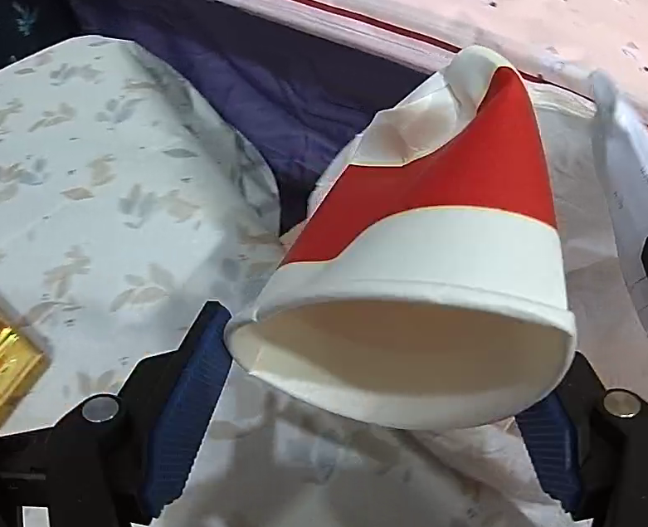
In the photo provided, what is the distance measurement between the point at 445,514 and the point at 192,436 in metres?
0.135

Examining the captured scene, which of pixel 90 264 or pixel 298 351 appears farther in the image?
pixel 90 264

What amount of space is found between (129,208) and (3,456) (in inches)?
7.98

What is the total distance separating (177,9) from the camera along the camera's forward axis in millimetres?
576

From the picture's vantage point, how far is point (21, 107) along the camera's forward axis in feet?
0.996

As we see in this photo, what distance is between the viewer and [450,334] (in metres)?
0.099

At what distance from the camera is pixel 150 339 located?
0.728ft

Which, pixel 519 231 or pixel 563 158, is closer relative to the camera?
pixel 519 231

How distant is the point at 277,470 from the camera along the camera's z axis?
0.631 feet

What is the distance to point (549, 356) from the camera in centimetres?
7.9

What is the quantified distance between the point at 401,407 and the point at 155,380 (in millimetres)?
49

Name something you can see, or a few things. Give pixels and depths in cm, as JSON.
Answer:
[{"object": "red-and-white paper cup", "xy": [437, 214], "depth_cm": 7.7}]

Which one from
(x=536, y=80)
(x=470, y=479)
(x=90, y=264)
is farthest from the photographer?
(x=536, y=80)

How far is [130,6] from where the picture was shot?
1.976 ft

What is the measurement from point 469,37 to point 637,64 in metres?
0.131

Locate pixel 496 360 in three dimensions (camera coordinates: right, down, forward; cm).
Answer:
(3.2, 1.9, 9.2)

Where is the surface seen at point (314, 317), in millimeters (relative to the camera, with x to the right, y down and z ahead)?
(-2, 11, 100)

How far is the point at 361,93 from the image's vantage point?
1.835 ft
